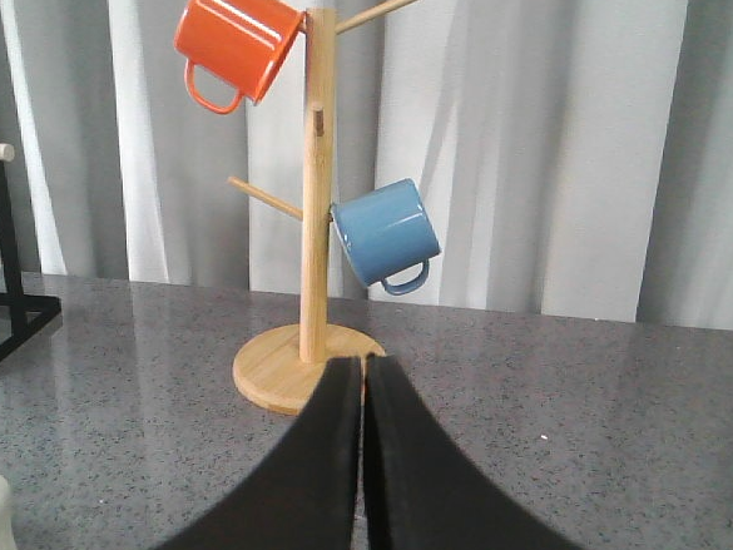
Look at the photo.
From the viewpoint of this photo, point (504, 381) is 0.531 m away.
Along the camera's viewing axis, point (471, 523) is 0.065 m out.
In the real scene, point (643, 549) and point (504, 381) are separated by 0.181 m, point to point.
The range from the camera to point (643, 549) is 0.371 m.
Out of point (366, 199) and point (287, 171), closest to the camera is point (366, 199).
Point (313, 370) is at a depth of 0.509 m.
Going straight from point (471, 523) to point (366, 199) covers 0.415 m.
